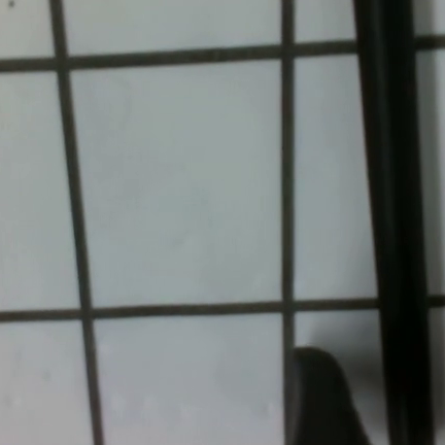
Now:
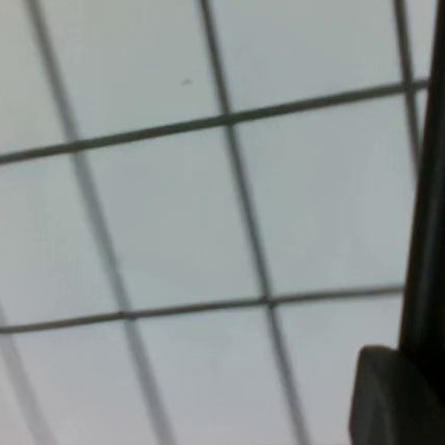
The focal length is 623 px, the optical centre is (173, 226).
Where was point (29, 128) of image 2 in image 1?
out of view
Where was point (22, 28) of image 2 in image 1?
out of view
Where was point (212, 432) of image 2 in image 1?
out of view
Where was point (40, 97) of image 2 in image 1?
out of view
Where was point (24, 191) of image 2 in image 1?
out of view
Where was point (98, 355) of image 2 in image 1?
out of view
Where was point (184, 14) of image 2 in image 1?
out of view
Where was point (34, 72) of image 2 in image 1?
out of view
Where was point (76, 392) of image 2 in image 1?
out of view
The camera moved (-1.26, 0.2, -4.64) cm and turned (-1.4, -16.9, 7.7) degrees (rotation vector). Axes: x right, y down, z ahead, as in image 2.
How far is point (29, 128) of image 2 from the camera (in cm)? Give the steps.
Same point in image 1: out of view, so can't triangulate
Estimated depth ≈ 24.3 cm
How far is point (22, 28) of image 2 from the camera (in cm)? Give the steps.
Same point in image 1: out of view, so can't triangulate
Estimated depth ≈ 22.9 cm
